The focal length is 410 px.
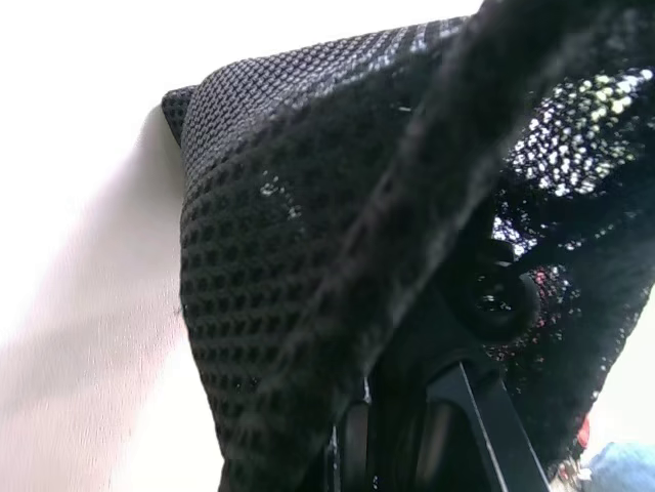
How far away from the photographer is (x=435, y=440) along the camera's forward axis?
63 millimetres

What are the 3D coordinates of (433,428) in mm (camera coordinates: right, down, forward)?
(17, 28, 62)

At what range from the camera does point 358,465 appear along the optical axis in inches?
2.52

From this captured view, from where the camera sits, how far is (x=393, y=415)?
0.201ft

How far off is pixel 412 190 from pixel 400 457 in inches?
1.72

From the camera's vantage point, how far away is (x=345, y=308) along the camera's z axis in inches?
2.10

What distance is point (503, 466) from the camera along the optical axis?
0.178ft

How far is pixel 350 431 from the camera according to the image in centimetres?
6.3

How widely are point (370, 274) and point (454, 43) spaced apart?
2.9 cm

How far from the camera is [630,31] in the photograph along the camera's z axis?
0.081m

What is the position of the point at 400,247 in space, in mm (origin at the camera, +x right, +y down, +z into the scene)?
(9, 0, 51)

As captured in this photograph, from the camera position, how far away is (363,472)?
0.064m

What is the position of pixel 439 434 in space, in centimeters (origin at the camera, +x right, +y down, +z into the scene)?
(1.8, 2.9, 6.2)

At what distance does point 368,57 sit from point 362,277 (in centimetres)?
3.2

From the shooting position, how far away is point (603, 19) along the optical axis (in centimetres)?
7.9

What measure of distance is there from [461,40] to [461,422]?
0.173 feet

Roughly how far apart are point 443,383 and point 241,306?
36 millimetres
